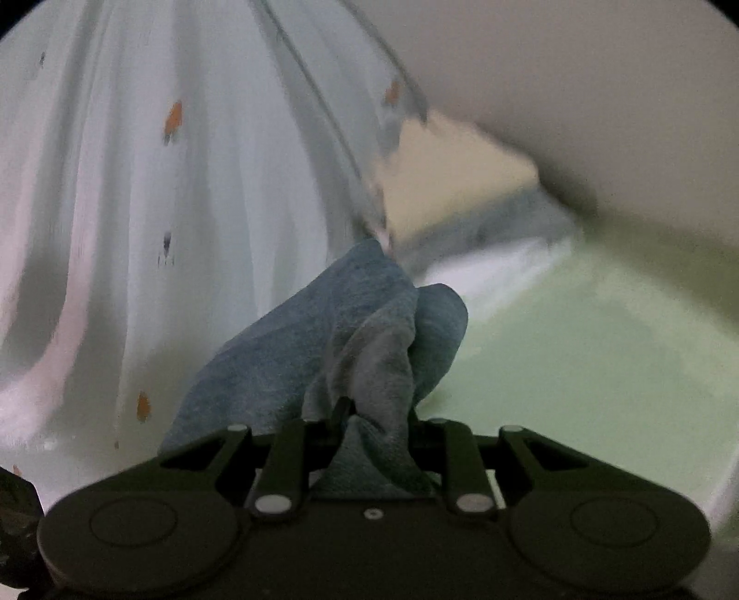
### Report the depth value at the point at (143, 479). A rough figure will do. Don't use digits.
Five centimetres

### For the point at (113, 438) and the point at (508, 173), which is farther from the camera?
The point at (113, 438)

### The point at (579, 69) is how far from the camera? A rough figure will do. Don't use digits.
Twenty-seven centimetres

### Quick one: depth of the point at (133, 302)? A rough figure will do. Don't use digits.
Forty-six centimetres

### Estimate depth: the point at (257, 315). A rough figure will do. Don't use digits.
Fifty-seven centimetres

